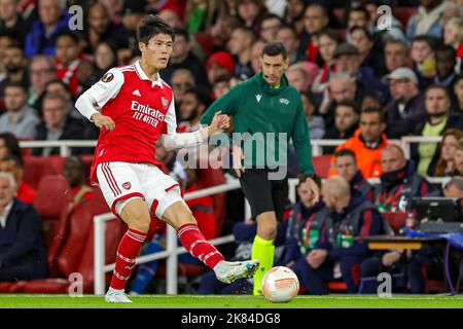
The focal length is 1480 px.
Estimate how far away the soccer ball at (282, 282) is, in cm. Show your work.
Edge pixels: (261, 284), (299, 284)
Real size ≈ 28.2 cm
Apparent size = 299 - 261 = 38 px
Depth = focal length · real size / apparent size = 1480 · 28.2 / 38 = 1098.3 cm
